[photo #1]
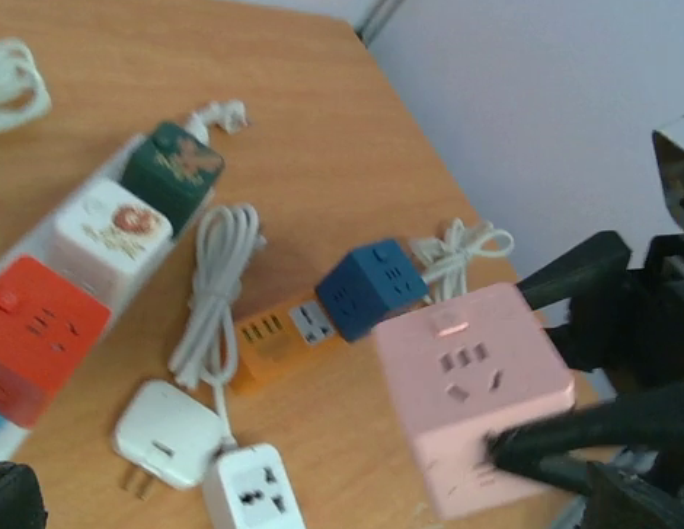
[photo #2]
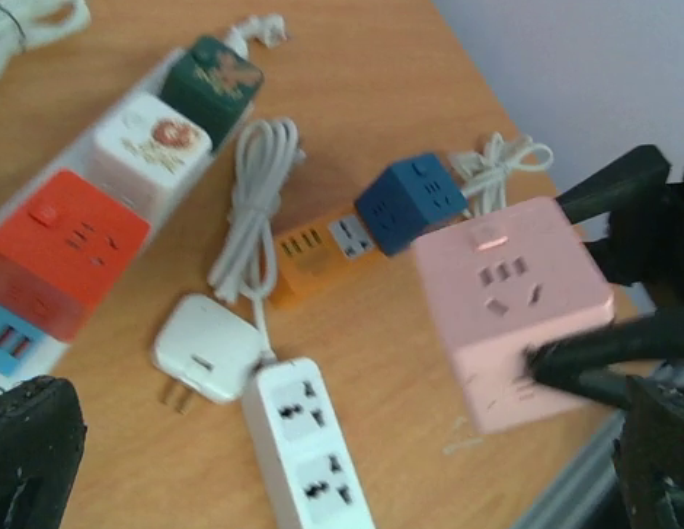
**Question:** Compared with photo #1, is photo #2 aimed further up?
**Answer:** No.

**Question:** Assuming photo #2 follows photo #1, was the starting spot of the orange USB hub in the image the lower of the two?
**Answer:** Yes.

